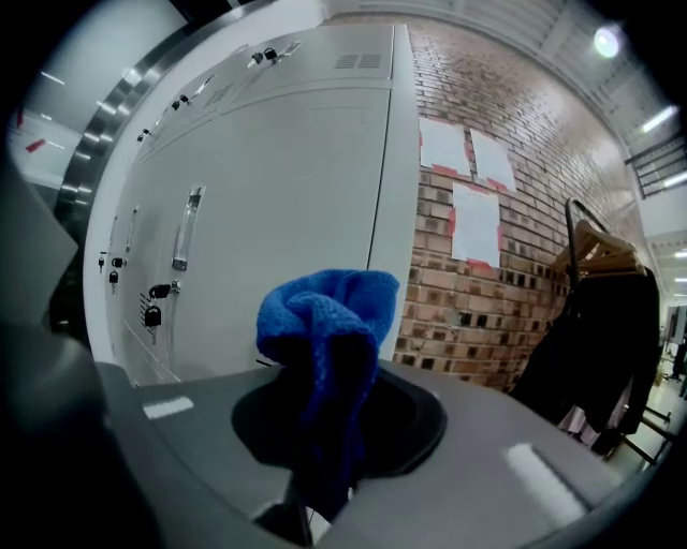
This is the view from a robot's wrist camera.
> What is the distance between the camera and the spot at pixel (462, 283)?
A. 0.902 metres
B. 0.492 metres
B
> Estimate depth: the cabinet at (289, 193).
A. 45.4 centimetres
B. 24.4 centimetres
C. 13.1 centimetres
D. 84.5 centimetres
C
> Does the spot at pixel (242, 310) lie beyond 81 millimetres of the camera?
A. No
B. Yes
B
